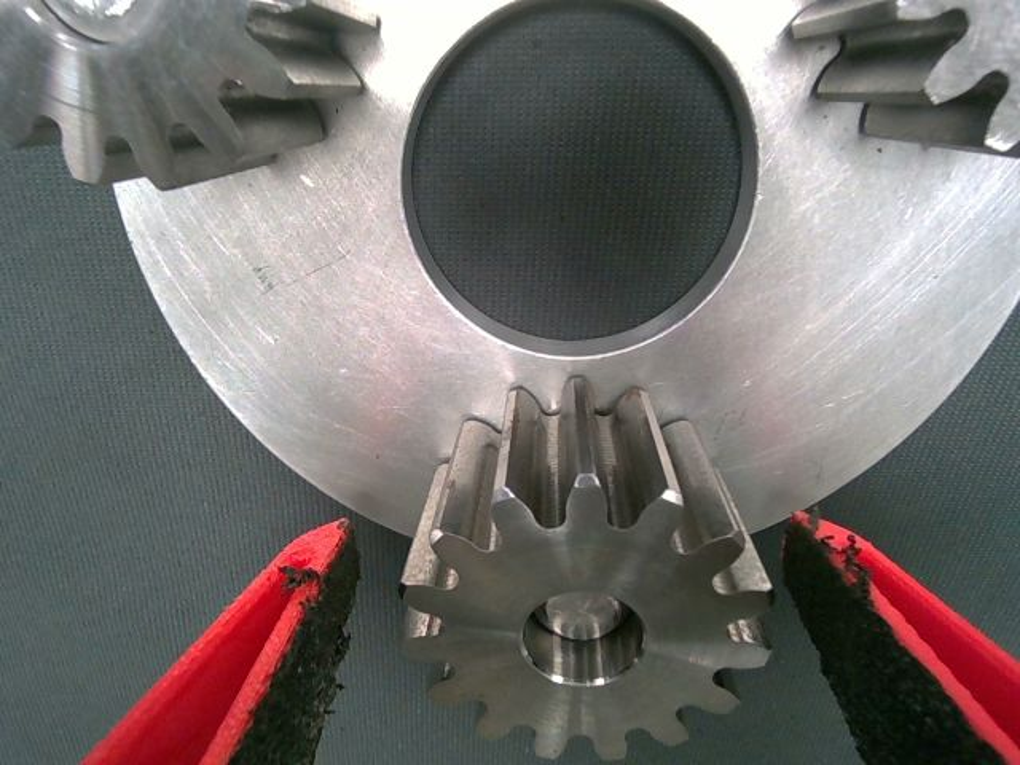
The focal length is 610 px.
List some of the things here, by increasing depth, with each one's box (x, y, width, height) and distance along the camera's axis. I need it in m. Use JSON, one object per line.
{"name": "silver metal gear", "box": [0, 0, 378, 190], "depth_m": 0.058}
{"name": "silver metal gear", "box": [792, 0, 228, 156], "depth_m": 0.058}
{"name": "silver metal gear", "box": [403, 379, 368, 381], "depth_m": 0.076}
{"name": "round metal plate", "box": [118, 0, 902, 534], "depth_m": 0.089}

